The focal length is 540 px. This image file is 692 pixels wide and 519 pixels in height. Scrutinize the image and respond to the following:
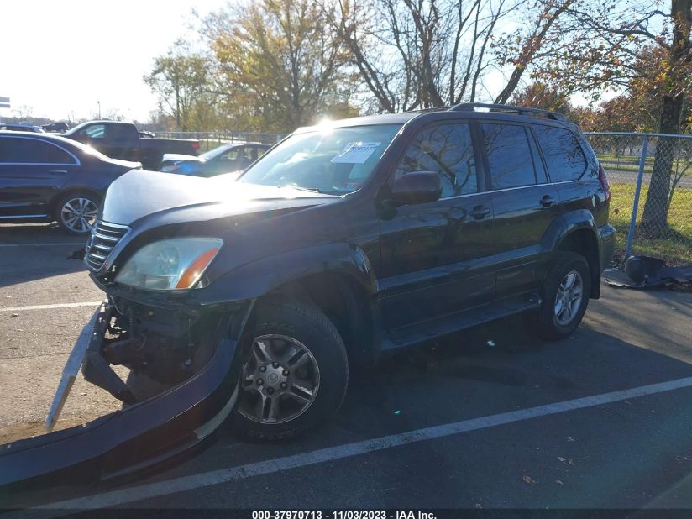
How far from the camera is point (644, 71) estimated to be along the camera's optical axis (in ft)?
30.9

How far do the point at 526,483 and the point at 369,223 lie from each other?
1.68 meters

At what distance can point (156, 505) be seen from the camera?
8.46 feet

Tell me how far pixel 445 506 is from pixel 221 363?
1.29 m

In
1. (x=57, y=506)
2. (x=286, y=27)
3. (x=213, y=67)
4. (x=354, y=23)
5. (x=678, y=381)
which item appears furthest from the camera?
(x=213, y=67)

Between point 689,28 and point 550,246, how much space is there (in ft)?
22.3

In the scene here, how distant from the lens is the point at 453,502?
2651 millimetres

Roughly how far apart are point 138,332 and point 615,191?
1132 cm

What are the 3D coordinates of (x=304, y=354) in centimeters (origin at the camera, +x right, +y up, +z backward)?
(-23, -53, -301)

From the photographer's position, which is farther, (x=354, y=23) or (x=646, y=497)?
(x=354, y=23)

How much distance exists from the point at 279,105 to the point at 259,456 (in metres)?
25.9

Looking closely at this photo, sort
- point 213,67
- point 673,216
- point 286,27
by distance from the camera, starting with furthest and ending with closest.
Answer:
1. point 213,67
2. point 286,27
3. point 673,216

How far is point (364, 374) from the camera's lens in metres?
4.13

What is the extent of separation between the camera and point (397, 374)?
413 centimetres

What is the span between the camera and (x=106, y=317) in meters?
3.02

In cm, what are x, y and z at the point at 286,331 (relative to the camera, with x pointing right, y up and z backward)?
(-32, -39, -292)

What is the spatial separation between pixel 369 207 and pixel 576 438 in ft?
6.27

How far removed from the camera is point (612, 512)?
2642 mm

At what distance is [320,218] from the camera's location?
121 inches

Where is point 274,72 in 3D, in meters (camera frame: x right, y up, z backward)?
(-3.41, 8.87, -25.51)

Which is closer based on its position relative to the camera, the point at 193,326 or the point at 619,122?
the point at 193,326

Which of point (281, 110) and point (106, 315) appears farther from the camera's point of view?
point (281, 110)

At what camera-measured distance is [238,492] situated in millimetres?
2686
